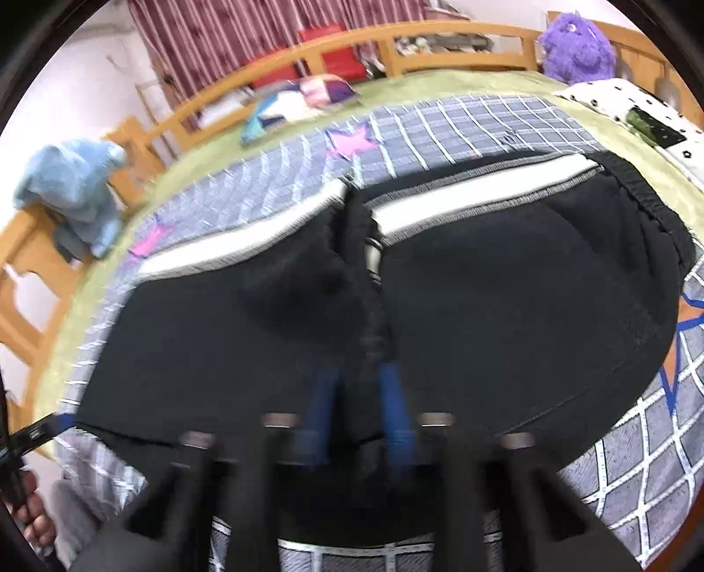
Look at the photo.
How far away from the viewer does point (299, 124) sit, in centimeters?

Depth: 62.6 cm.

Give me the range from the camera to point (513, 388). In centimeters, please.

Around 11.5 cm.

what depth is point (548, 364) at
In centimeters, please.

About 11.5 cm from the camera.

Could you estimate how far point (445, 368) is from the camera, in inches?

I'd say 5.3 in.

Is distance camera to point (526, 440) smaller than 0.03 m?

no

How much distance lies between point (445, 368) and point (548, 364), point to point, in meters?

Roughly 0.058 m in a straight line.

